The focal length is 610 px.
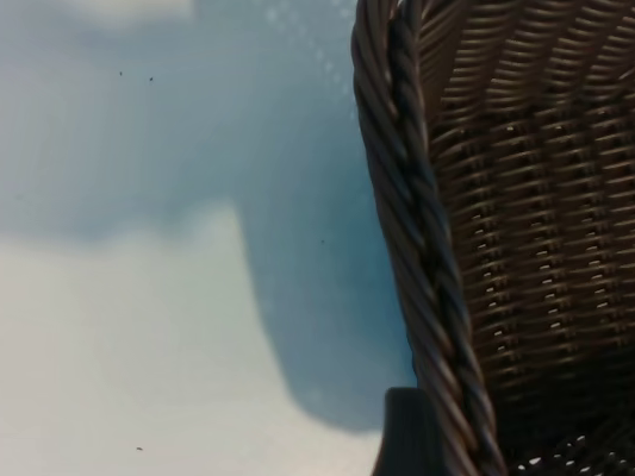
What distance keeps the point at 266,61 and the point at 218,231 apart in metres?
0.044

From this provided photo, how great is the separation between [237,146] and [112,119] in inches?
1.16

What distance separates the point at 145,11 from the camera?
0.471ft

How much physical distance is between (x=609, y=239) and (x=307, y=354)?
8.6 cm

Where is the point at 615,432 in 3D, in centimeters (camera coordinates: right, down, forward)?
(8.0, 5.2, 16.8)

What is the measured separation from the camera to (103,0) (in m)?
0.141

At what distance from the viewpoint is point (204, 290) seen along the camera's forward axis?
5.93 inches

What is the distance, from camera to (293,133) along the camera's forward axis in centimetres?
15.5

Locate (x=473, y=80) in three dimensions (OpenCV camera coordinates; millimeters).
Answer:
(38, -38, 148)

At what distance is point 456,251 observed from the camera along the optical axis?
0.159 m

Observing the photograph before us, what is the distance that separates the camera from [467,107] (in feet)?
0.509

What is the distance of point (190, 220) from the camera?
149mm

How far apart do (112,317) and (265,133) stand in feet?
0.187

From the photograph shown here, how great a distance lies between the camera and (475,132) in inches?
6.24

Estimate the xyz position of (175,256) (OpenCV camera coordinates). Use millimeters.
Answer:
(-34, 4, 148)

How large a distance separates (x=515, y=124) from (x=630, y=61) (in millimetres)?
33

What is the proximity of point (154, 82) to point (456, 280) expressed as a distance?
8.4 cm

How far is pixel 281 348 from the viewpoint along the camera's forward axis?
0.514ft
